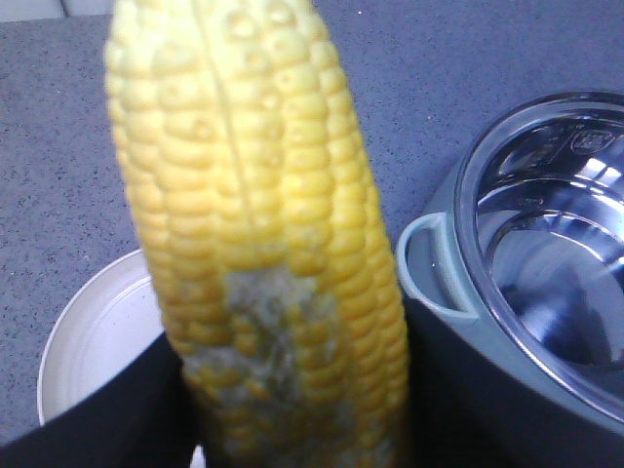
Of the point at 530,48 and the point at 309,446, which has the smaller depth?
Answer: The point at 309,446.
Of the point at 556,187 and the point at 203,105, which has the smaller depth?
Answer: The point at 203,105.
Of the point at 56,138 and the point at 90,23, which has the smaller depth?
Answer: The point at 56,138.
